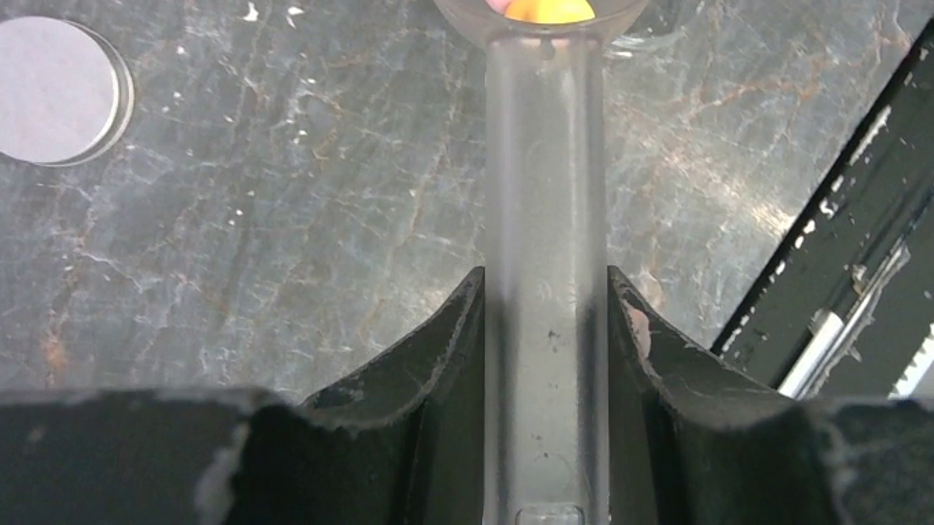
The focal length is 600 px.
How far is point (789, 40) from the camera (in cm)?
38.2
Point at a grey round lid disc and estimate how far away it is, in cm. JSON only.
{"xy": [41, 79], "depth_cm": 33.1}
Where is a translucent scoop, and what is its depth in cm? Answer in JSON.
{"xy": [547, 422], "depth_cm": 11.2}
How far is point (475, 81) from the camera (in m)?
0.364
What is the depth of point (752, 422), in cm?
3.9
